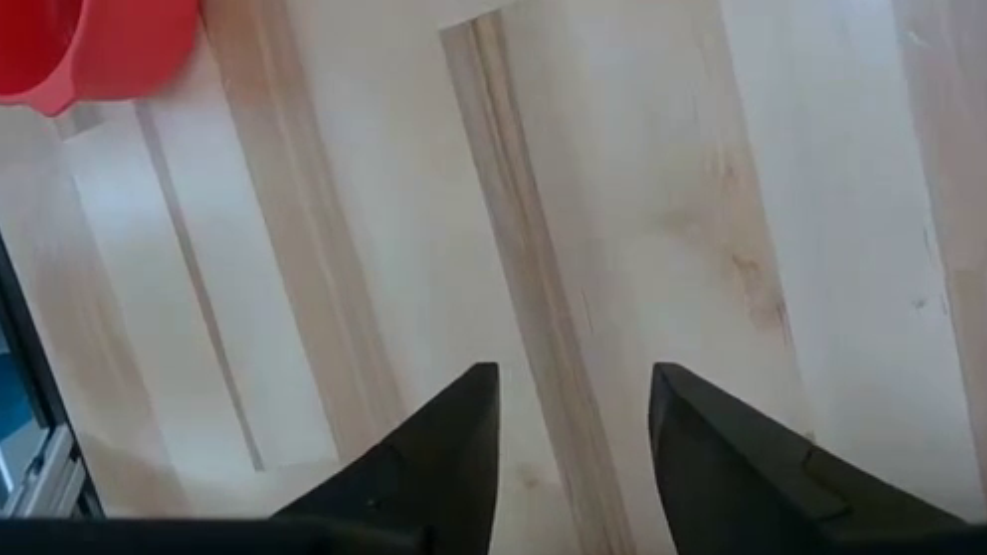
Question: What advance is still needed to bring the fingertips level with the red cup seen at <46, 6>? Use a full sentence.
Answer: The approach-axis offset between the TCP and the red cup seen at <46, 6> is 0.160 m.

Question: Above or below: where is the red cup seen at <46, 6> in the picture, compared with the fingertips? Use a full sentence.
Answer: The red cup seen at <46, 6> appears above the fingertips in the picture.

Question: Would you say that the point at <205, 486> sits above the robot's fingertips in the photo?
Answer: No.

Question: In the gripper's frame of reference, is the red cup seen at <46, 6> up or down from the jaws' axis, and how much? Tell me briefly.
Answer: It's 0.068 m up.

